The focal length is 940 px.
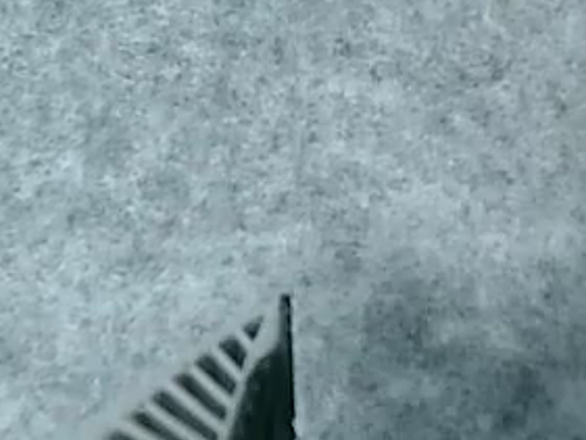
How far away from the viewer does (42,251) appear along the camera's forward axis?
148mm

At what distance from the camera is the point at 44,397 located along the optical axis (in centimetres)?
14.4

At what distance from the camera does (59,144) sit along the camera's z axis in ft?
0.49

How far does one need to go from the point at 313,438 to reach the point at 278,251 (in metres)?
0.03

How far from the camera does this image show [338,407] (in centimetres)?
14.0

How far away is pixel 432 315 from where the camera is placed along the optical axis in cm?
14.1

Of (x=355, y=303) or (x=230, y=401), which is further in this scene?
(x=355, y=303)

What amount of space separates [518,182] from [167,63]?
5.8cm

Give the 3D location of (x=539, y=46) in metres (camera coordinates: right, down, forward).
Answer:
(0.039, -0.027, 0.145)

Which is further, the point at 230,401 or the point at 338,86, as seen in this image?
the point at 338,86

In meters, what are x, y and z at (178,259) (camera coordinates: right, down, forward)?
(-0.017, 0.006, 0.145)

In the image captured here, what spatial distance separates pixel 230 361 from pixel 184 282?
3.8 centimetres

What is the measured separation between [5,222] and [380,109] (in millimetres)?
60

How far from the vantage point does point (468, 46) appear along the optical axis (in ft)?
0.48

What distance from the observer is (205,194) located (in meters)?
0.15

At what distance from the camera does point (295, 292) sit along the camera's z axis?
0.469ft

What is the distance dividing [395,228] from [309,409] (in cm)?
3.0

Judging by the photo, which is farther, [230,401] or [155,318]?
[155,318]

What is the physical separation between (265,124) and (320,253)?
2.2cm

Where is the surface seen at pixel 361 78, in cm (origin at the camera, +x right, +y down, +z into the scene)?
(1.1, -2.2, 14.7)

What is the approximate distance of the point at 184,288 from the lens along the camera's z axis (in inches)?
5.69
